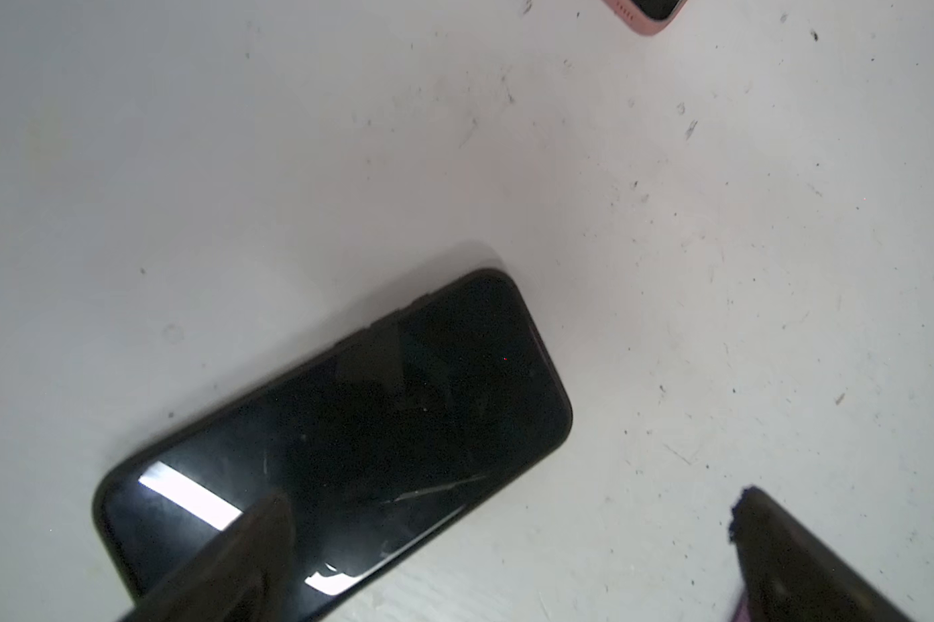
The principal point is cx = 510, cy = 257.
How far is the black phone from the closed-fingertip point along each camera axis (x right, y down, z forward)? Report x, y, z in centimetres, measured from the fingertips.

(-6.0, 1.2, 6.4)

